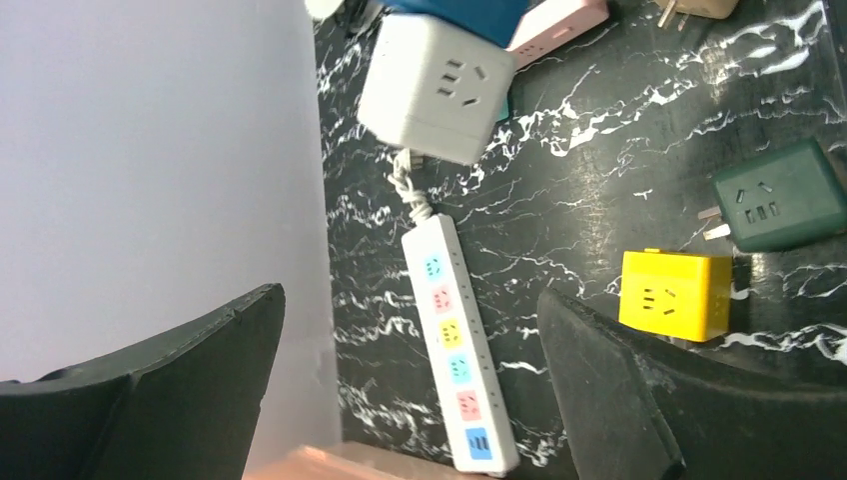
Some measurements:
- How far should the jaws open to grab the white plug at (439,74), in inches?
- Probably around 2.7 in.
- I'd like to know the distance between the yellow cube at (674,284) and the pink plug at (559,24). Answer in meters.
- The distance is about 0.252 m.
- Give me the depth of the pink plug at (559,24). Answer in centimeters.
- The depth is 39.4 cm.
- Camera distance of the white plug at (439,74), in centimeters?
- Somewhere near 19.3 cm.
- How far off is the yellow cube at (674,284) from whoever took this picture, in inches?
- Roughly 11.9 in from the viewpoint.
